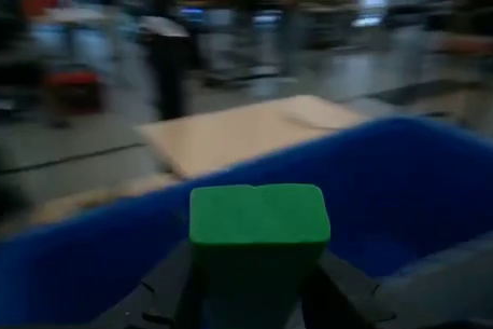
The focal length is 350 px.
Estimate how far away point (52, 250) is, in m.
0.347
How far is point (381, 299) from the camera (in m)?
0.067
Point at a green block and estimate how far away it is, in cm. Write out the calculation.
Position in the image: (258, 233)
Endpoints: (197, 263), (315, 263)
Size in the image = 315 − 197 = 118 px
Real size ≈ 2.8 cm
Distance = focal length × real size ÷ size in the image = 350 × 2.8 ÷ 118 = 8.3 cm
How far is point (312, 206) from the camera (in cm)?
8.1
